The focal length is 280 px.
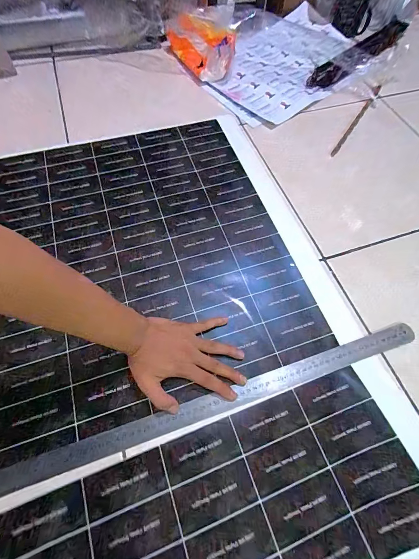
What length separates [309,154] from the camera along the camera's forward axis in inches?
24.99

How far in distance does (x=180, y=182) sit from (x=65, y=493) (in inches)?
21.15

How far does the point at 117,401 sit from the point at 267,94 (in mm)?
773

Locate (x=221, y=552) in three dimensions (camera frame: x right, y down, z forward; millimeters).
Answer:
(14, 313, 321)

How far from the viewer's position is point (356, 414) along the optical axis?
15.32 inches

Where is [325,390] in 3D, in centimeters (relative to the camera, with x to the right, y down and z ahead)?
(16.8, 16.0, 40.5)

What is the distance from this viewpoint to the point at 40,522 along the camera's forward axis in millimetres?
326

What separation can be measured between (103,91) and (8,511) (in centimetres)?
98.7

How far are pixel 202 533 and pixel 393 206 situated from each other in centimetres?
63.5

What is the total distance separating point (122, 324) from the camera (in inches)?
13.66

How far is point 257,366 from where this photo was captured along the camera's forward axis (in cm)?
41.8

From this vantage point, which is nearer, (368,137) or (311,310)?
(311,310)

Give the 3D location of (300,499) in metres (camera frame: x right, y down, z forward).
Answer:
(0.113, 0.273, 0.348)

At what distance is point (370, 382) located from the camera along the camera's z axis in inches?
16.09

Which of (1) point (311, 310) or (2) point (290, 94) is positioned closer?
(1) point (311, 310)

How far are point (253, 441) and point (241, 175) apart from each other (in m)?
0.484

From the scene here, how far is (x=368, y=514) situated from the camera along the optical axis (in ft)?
1.120

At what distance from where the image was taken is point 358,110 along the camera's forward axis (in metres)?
0.708

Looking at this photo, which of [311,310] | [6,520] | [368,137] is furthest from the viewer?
[368,137]

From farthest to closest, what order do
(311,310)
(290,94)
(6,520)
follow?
(290,94) > (311,310) > (6,520)

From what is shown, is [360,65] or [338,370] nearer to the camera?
[338,370]

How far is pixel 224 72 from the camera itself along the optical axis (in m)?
0.729

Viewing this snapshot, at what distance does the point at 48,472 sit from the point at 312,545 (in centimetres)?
32.9
